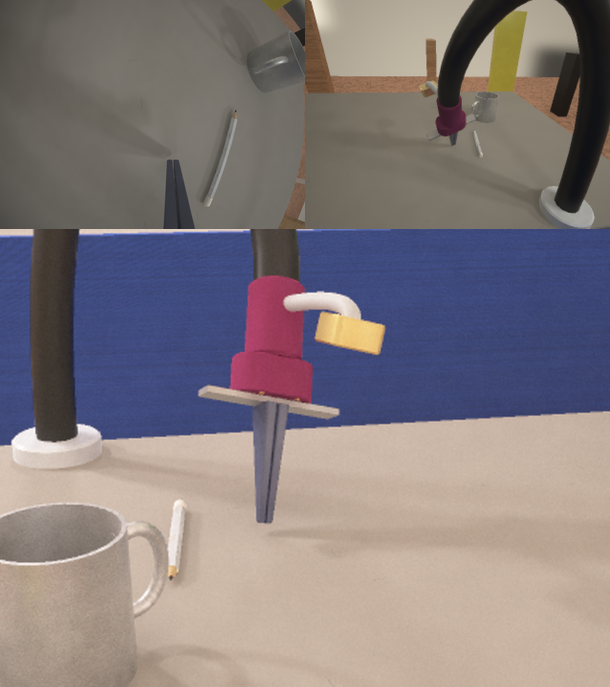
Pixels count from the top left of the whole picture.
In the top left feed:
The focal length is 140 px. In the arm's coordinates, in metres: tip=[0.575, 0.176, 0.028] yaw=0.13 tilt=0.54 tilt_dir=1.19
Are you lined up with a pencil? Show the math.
Pencil: at (221, 160)
Going straight down, the gripper lands at: (170, 159)
Error right in the image: about 0.071 m
Error up in the image: about -0.008 m
Image right, in the arm's axes = (cos(yaw), sin(yaw)) = (cos(0.13), sin(0.13)) = (0.992, 0.130)
Image up, in the arm's axes = (-sin(yaw), cos(yaw)) = (-0.130, 0.992)
Move = error right * image right + error up * image up = 0.071 * (0.992, 0.130) + (-0.008) * (-0.130, 0.992) = (0.071, 0.001) m
Goal = tip + move = (0.575, 0.176) + (0.071, 0.001) = (0.646, 0.177) m
Distance to move = sqrt(0.071^2 + 0.001^2) = 0.071 m
Lined up (within 0.02 m)? 0.071 >= 0.02, so no
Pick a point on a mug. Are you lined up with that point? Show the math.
Mug: at (281, 71)
Going straight down, the gripper lands at: (170, 159)
Error right in the image: about 0.157 m
Error up in the image: about 0.117 m
Image right, in the arm's axes = (cos(yaw), sin(yaw)) = (cos(0.13), sin(0.13)) = (0.992, 0.130)
Image up, in the arm's axes = (-sin(yaw), cos(yaw)) = (-0.130, 0.992)
Move = error right * image right + error up * image up = 0.157 * (0.992, 0.130) + 0.117 * (-0.130, 0.992) = (0.141, 0.136) m
Goal = tip + move = (0.575, 0.176) + (0.141, 0.136) = (0.716, 0.312) m
Distance to move = sqrt(0.141^2 + 0.136^2) = 0.196 m
Lined up (within 0.02 m)? 0.196 >= 0.02, so no
